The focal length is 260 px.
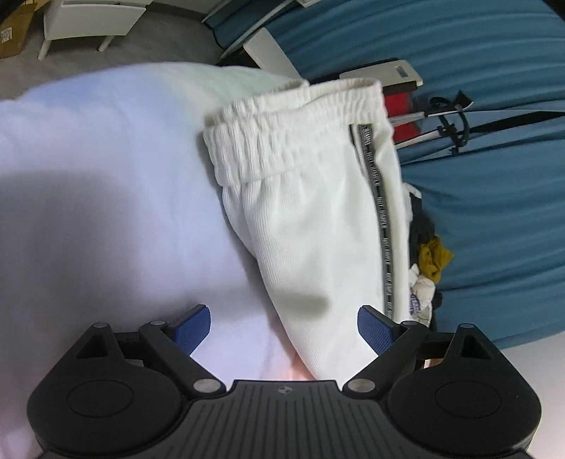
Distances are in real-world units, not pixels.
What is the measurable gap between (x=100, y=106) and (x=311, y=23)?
1.590 metres

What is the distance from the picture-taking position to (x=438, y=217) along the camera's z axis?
55.74 inches

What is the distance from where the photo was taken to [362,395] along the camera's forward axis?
57 millimetres

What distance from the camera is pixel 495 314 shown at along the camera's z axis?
4.890ft

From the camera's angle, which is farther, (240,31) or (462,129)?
(240,31)

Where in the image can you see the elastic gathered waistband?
[293,130]

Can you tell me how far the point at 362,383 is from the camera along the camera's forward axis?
2.43 inches

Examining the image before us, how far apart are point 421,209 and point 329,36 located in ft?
3.682

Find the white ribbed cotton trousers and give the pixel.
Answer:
[310,219]

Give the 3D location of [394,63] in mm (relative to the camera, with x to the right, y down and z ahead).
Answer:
(525, -884, 952)

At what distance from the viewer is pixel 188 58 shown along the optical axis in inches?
42.05

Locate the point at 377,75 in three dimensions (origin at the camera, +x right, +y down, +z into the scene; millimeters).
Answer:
(411, -766, 932)

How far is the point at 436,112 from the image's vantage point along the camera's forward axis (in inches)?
38.08

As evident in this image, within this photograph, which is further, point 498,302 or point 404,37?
point 498,302

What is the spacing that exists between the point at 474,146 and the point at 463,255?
0.719 m

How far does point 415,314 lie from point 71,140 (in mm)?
1363

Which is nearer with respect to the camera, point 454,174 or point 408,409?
point 408,409

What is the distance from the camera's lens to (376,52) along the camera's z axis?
42.41 inches

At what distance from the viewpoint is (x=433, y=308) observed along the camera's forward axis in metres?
1.340

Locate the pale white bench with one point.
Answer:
[88, 198]

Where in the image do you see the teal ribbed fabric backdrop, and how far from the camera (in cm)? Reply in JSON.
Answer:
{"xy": [494, 159], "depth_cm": 108.3}
